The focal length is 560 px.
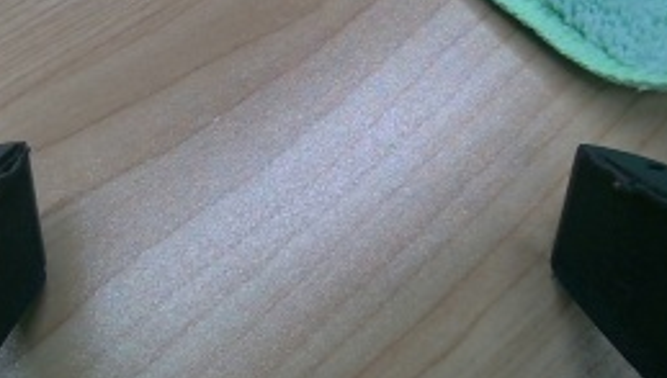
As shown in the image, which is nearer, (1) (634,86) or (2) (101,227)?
(2) (101,227)

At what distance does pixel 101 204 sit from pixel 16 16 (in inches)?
1.90

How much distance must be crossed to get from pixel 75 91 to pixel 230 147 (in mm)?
33

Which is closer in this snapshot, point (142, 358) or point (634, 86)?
point (142, 358)

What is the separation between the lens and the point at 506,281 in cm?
10.2

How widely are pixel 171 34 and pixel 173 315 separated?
5.8 centimetres

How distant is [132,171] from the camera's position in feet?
0.328

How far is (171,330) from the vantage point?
0.297 ft

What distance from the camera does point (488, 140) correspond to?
0.368ft

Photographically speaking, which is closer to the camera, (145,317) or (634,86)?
(145,317)

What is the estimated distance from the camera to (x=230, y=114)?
107mm

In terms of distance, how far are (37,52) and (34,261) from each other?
48 mm

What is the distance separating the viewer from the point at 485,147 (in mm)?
111

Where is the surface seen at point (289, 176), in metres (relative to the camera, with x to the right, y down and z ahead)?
(-0.008, -0.002, 0.104)

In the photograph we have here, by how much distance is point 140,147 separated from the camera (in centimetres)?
10.2

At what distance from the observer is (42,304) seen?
8.9 cm

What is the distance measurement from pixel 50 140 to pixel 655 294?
0.327 feet

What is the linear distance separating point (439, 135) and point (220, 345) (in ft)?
0.187

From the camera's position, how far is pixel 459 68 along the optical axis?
0.118 meters

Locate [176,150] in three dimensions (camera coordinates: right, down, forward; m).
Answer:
(-0.030, -0.007, 0.103)

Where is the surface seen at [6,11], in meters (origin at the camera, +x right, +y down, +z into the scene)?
(-0.069, -0.038, 0.109)
